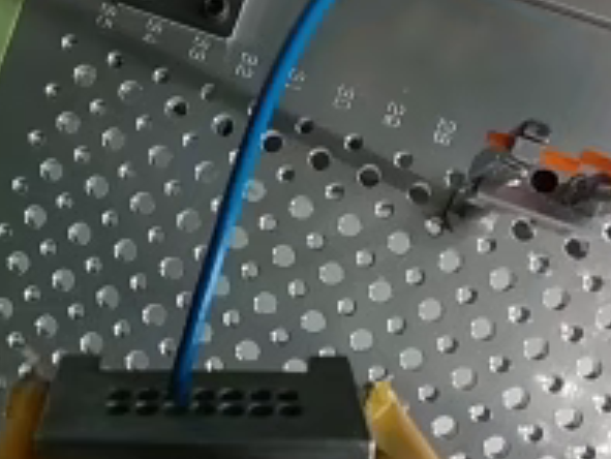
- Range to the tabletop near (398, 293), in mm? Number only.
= 364
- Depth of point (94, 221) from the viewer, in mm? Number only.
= 368
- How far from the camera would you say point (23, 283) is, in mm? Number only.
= 367
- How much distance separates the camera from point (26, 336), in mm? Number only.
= 366
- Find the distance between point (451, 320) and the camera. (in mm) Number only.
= 363
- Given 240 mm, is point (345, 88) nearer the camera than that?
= No.
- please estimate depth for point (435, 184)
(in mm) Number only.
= 365
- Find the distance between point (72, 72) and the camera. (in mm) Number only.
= 370
